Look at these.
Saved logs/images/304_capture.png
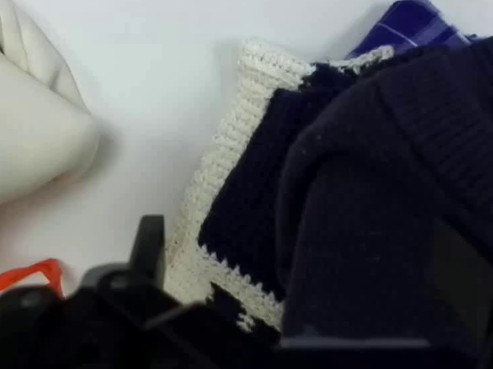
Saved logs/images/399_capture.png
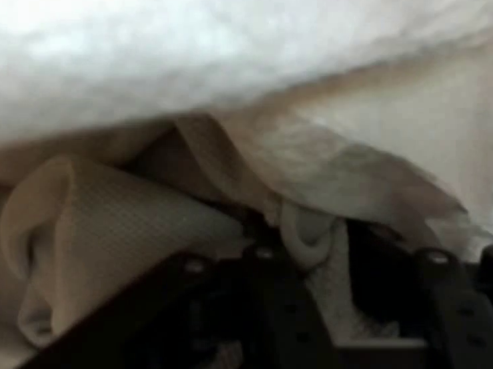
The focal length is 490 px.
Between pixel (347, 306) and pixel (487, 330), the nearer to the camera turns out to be pixel (487, 330).
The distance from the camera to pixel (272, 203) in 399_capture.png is 5.4 inches.
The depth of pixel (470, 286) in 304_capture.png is 5.6 inches.
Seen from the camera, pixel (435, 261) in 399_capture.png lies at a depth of 4.7 inches.
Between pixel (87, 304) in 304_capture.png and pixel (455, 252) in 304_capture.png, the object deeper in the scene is pixel (455, 252) in 304_capture.png.
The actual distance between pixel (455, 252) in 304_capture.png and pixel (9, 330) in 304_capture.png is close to 4.8 inches.
